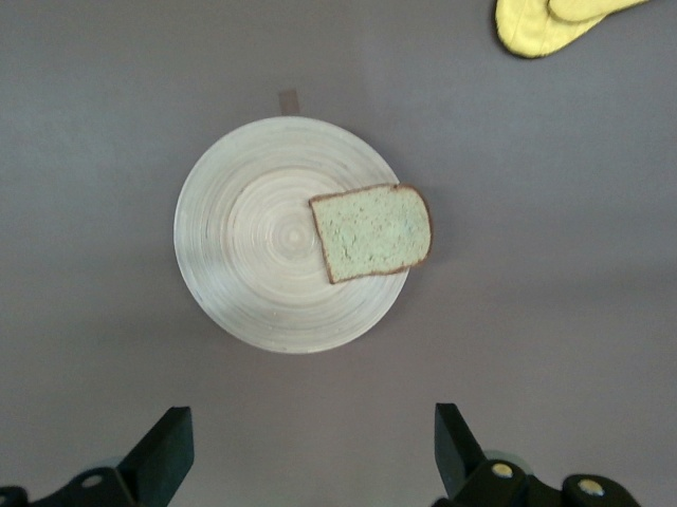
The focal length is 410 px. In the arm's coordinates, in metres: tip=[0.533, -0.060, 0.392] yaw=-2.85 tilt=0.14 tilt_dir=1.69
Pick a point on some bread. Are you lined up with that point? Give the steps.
Bread: pixel (374, 229)
Where the gripper would land: (340, 243)
Gap right in the picture ≈ 0.043 m
Gap up in the picture ≈ 0.018 m
Picture right, in the arm's axes = (cos(yaw), sin(yaw)) = (cos(-2.85), sin(-2.85)) = (-0.958, -0.287)
Picture up, in the arm's axes = (-sin(yaw), cos(yaw)) = (0.287, -0.958)
Move = gap right · picture right + gap up · picture up = 0.043 · (-0.958, -0.287) + 0.018 · (0.287, -0.958) = (-0.036, -0.030) m
Target = tip + move = (0.533, -0.060) + (-0.036, -0.030) = (0.497, -0.090) m
Length of the move = √((-0.036)² + (-0.030)²) = 0.047 m
Lined up (within 0.02 m)? 0.047 ≥ 0.02, so no
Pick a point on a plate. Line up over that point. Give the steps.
Plate: pixel (248, 247)
Where the gripper would land: (340, 243)
Gap right in the picture ≈ -0.123 m
Gap up in the picture ≈ -0.008 m
Picture right, in the arm's axes = (cos(yaw), sin(yaw)) = (cos(-2.85), sin(-2.85)) = (-0.958, -0.287)
Picture up, in the arm's axes = (-sin(yaw), cos(yaw)) = (0.287, -0.958)
Move = gap right · picture right + gap up · picture up = -0.123 · (-0.958, -0.287) + (-0.008) · (0.287, -0.958) = (0.116, 0.043) m
Target = tip + move = (0.533, -0.060) + (0.116, 0.043) = (0.649, -0.017) m
Length of the move = √(0.116² + 0.043²) = 0.124 m
Lined up to begin with (within 0.02 m)? 0.124 ≥ 0.02, so no
